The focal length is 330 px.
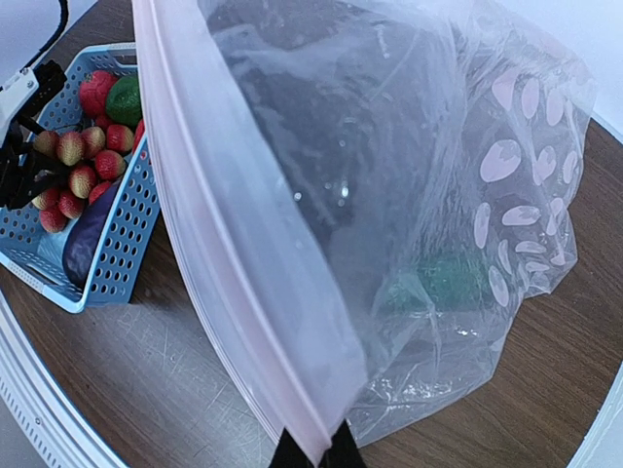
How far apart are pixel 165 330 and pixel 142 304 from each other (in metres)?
0.040

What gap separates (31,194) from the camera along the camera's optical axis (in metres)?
0.255

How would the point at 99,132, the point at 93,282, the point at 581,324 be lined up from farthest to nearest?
the point at 99,132 → the point at 581,324 → the point at 93,282

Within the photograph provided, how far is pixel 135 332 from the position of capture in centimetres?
30.9

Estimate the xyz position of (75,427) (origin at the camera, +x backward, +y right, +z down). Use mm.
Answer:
(-282, -298, 241)

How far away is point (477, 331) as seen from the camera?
27.9 cm

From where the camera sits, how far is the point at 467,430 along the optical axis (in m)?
0.259

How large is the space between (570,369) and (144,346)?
460 millimetres

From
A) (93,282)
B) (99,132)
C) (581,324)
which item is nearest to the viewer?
(93,282)

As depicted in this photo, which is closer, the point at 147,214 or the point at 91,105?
the point at 147,214

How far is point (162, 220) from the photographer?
1.107ft

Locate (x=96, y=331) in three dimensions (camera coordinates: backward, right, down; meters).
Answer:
(-0.312, -0.254, 0.115)

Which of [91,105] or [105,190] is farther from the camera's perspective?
[91,105]

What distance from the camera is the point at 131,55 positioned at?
1.049 feet

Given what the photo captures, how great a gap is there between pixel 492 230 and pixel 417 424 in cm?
20.1

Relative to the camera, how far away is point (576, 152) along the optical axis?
1.047 feet

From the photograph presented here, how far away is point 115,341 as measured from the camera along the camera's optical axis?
308 mm

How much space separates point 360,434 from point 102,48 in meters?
0.532

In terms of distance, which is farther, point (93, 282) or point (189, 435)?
point (189, 435)

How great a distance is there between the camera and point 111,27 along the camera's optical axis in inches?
17.79

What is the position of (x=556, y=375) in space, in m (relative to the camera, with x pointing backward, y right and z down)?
(-0.262, 0.253, 0.152)

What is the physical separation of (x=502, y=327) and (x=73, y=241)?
1.430ft

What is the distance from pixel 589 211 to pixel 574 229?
0.127ft
